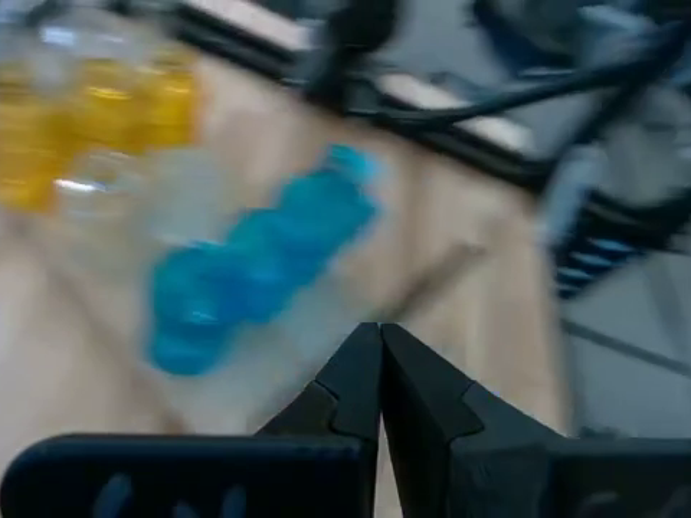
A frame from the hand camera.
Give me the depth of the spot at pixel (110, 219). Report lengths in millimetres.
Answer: I'd estimate 322 mm.
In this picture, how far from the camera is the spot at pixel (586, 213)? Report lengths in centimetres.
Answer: Approximately 77.9 cm.
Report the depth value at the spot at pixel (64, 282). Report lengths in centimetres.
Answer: The camera is 40.0 cm from the spot at pixel (64, 282).
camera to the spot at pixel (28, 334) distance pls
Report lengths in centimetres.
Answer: Maybe 36.5 cm.
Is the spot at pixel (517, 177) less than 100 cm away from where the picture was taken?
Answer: yes
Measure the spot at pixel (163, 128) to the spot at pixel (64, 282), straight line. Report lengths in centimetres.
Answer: Approximately 16.3 cm.
